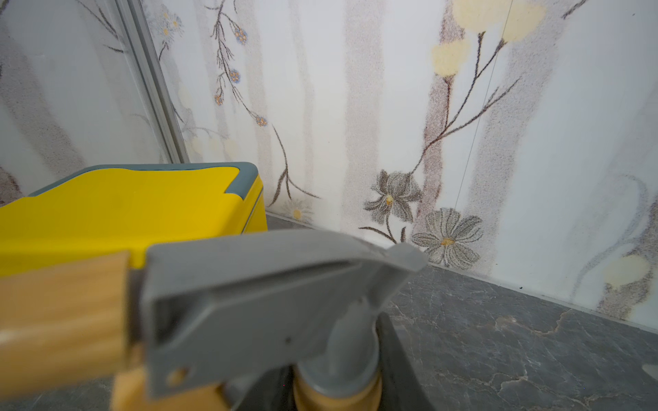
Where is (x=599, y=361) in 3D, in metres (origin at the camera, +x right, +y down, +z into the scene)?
(0.282, 0.161, 0.246)

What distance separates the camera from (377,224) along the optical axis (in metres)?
0.403

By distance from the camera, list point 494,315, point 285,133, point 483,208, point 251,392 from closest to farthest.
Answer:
point 251,392 → point 494,315 → point 483,208 → point 285,133

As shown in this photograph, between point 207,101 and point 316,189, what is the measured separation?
272 millimetres

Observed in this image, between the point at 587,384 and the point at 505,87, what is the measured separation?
29.7cm

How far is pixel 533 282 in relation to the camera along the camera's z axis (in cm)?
33.0

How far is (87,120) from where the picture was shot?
15.87 inches

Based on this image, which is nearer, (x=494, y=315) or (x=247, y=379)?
(x=247, y=379)

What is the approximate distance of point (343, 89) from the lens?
0.343 m

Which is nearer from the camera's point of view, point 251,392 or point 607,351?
point 251,392

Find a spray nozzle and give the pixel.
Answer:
(256,295)

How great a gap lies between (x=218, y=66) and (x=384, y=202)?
0.368 meters

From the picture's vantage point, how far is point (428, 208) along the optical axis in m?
0.355

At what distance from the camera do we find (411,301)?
30.5 cm

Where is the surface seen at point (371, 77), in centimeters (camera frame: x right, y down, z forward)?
(5.2, -15.7, 32.1)

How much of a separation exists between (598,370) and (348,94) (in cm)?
41.1

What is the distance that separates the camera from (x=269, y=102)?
401 millimetres

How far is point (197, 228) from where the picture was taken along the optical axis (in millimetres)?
182
